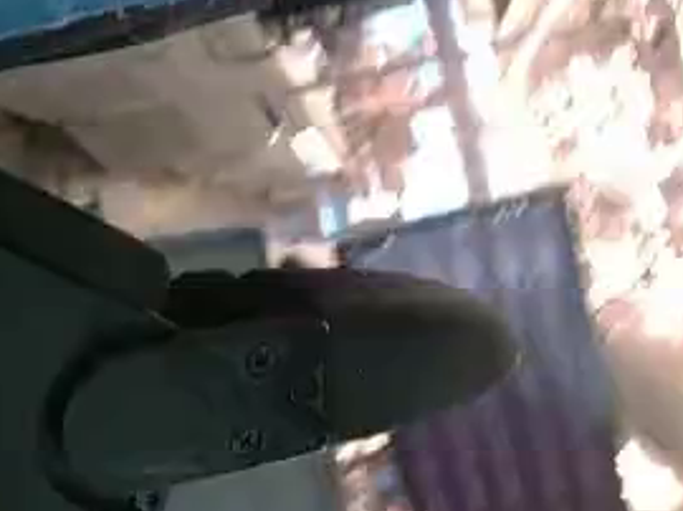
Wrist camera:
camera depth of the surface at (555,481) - 162.0 cm
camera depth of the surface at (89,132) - 281.8 cm
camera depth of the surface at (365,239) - 157.9 cm
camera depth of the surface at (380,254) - 157.9 cm
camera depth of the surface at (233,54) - 251.7 cm
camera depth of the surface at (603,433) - 160.6 cm
